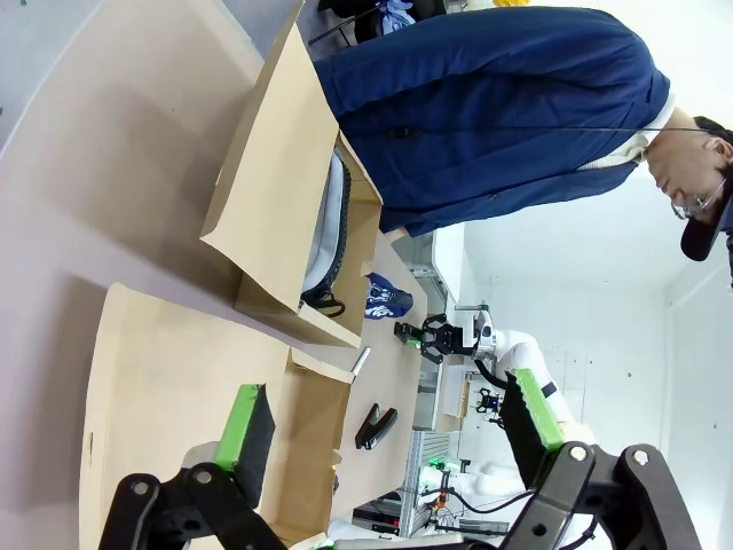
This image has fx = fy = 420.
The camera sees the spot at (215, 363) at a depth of 31.7 cm.
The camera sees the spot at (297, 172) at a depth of 38.8 cm.
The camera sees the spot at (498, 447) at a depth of 286.4 cm.
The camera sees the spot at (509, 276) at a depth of 341.4 cm.
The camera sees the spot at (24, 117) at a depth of 20.8 cm.
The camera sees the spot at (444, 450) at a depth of 260.2 cm.
